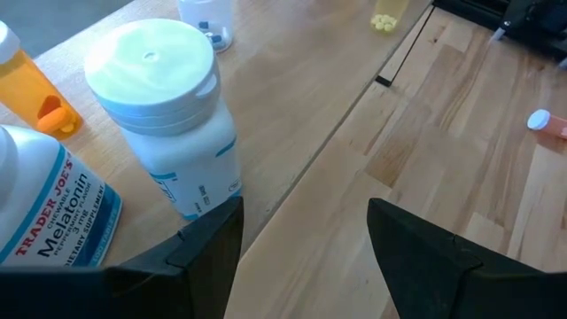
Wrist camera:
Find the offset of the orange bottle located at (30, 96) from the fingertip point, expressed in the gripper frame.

Left: 13.8 centimeters, up: 3.8 centimeters and forward: 4.8 centimeters.

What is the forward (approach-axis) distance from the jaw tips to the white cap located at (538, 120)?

Approximately 27.8 centimeters.

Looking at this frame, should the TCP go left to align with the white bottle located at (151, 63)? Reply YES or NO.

YES.

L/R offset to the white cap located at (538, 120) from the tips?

Right: 32.5 centimeters.

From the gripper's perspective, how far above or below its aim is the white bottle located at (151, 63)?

Up: 5.4 centimeters.

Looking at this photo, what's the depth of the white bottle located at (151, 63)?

Approximately 8.8 centimeters.

